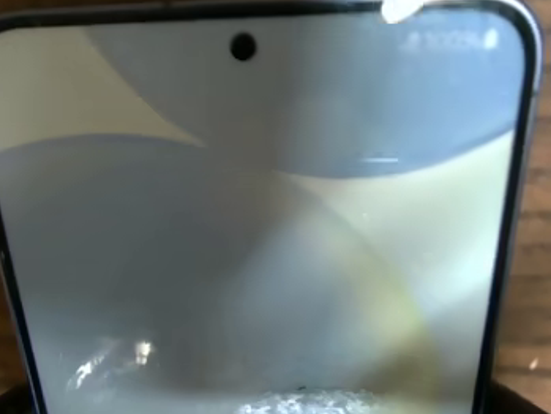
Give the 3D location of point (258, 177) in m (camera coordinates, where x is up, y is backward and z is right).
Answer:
(0.004, -0.071, -0.003)

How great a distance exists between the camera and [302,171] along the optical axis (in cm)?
7.1

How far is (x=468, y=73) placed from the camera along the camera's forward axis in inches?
2.63

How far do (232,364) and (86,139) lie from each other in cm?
4.1

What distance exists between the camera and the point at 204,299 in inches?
3.03

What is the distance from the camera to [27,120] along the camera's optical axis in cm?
6.8

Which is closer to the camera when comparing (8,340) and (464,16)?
(464,16)

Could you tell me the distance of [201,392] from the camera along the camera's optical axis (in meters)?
0.082

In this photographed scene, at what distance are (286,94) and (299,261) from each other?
0.078 ft

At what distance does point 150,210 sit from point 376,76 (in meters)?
0.035

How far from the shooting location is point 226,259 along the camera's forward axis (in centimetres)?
7.5

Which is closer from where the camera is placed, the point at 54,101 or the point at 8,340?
the point at 54,101

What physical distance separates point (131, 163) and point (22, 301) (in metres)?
0.029

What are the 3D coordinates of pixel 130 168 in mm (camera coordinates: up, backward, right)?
(5, -70, -20)

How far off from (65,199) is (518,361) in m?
0.085

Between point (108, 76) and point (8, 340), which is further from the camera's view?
point (8, 340)

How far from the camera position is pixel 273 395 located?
8.3cm

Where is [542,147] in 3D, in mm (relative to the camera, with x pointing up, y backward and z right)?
(9, -83, 42)

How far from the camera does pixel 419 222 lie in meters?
0.073

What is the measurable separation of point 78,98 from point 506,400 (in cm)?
8.0

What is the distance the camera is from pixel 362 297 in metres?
0.077
